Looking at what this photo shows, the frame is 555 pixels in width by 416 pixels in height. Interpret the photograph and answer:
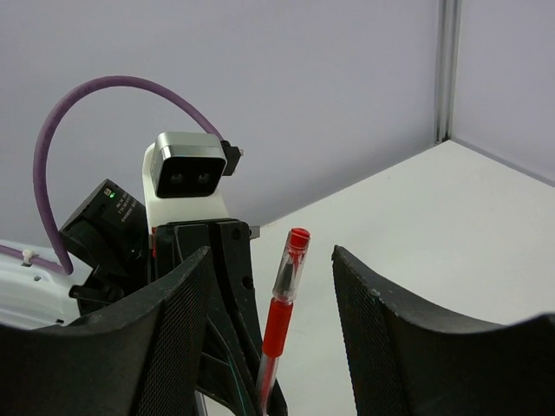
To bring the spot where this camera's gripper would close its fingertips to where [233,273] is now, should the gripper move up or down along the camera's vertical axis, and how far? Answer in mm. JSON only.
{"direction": "down", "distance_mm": 20}

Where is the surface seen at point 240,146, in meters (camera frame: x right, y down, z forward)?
(-0.071, -0.127, 0.683)

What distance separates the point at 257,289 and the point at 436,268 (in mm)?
303

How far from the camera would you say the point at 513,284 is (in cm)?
49.3

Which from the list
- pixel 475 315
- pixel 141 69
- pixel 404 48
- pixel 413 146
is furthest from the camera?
pixel 413 146

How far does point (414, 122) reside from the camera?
0.818 meters

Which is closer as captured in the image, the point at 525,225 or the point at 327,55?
the point at 525,225

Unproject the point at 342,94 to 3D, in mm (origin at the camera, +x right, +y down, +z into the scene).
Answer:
(140, -240, 706)

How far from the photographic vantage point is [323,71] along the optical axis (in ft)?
2.176

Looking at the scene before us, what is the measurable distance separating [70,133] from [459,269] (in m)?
0.668

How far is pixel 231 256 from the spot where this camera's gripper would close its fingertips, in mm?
74

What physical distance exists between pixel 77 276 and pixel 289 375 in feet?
1.027

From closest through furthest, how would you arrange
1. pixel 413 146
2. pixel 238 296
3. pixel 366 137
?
pixel 238 296
pixel 366 137
pixel 413 146

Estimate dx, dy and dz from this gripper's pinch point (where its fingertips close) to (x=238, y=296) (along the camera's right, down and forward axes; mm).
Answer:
(-21, 33, 57)

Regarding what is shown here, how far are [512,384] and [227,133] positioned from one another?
653mm

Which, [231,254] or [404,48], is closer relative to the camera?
[231,254]

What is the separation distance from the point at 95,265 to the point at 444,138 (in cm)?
84.6

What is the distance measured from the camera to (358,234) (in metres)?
0.649

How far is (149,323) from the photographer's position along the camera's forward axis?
0.246 feet

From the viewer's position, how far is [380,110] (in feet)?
2.502

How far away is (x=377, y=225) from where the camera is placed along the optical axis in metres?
0.654

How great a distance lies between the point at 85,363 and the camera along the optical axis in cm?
5.2

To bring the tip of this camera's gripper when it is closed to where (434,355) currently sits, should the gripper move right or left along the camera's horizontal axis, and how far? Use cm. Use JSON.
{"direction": "right", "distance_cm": 2.7}

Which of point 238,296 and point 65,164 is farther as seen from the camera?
point 65,164

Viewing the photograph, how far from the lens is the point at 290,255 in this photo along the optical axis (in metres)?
0.135

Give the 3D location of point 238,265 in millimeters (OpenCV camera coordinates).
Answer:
(-24, 36, 217)

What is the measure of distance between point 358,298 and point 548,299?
1.691 feet
